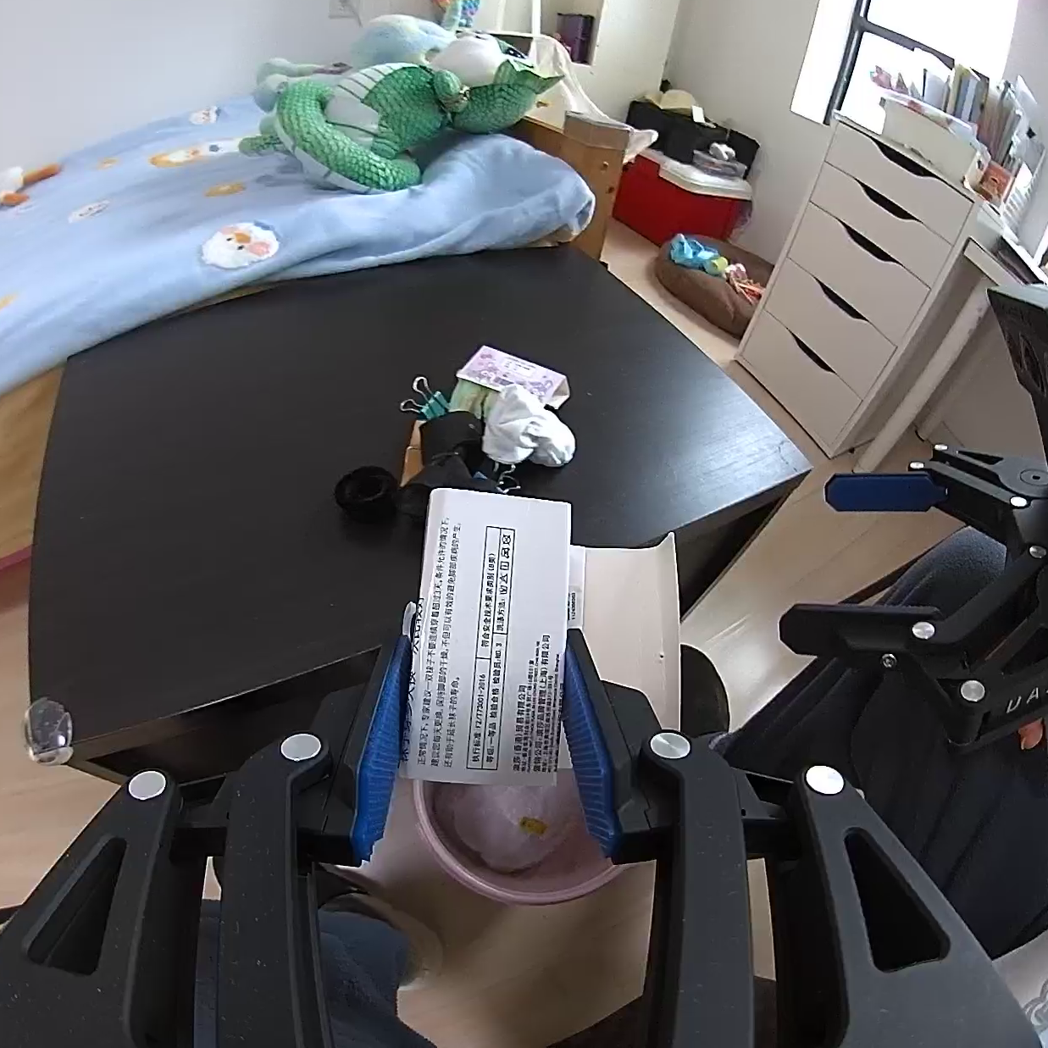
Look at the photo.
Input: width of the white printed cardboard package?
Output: approx. 0.034 m
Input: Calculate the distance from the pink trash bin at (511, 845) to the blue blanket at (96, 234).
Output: approx. 0.969 m
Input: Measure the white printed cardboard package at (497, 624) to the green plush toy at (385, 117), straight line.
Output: approx. 0.634 m
